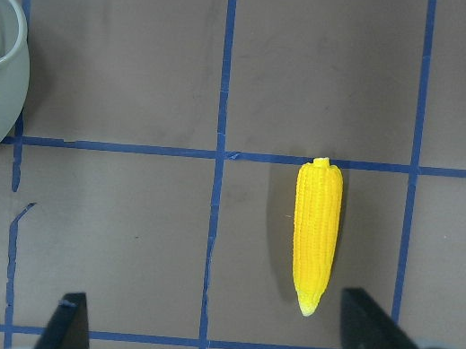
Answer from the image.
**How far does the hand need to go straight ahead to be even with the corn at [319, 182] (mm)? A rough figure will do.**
299 mm

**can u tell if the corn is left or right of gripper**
right

